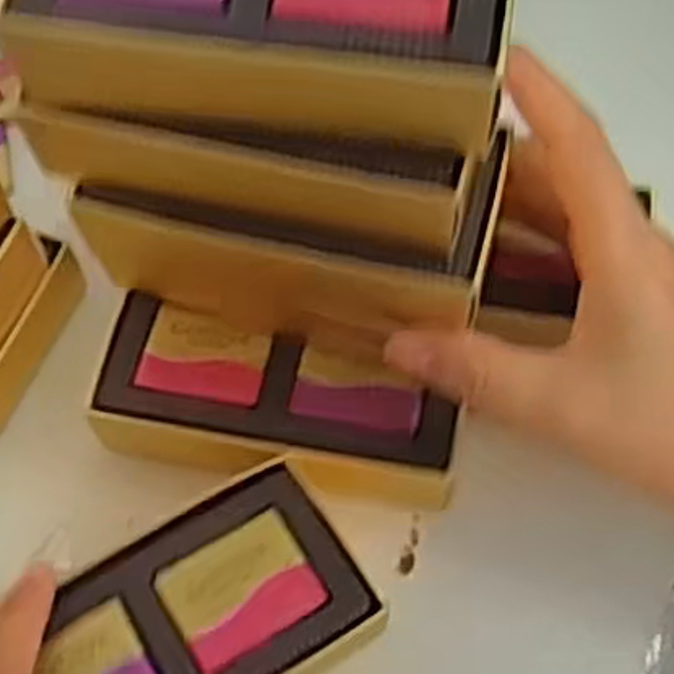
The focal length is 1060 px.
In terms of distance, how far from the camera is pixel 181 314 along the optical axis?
13.53 inches

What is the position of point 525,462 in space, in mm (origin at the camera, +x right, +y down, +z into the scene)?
(61, 40, 345)

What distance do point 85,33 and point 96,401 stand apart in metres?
0.129

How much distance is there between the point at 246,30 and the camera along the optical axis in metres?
0.234

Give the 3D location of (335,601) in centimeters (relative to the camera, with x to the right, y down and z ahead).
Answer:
(0.0, 7.4, 30.2)

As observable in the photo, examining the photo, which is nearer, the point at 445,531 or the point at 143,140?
the point at 143,140

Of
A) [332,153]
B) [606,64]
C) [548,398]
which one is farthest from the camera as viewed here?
[606,64]

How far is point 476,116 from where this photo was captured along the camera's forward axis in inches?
9.05

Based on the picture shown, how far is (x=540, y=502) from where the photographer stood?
0.339 metres

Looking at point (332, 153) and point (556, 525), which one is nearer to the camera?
point (332, 153)

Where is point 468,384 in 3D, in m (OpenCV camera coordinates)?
(0.035, 0.013, 0.288)

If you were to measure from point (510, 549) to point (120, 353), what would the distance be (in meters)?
0.137

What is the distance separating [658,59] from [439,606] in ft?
0.789

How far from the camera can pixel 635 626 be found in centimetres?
32.4

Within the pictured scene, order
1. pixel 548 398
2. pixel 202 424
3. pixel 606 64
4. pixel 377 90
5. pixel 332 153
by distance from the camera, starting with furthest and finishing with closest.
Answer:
1. pixel 606 64
2. pixel 202 424
3. pixel 548 398
4. pixel 332 153
5. pixel 377 90

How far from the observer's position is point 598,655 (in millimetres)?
319

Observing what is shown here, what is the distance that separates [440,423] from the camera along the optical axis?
322mm

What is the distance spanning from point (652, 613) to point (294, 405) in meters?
0.125

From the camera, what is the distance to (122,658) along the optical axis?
0.294m

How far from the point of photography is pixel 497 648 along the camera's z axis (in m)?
0.323

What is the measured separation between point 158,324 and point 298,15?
0.135m

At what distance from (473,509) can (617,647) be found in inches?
2.30

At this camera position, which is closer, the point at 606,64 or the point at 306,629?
the point at 306,629
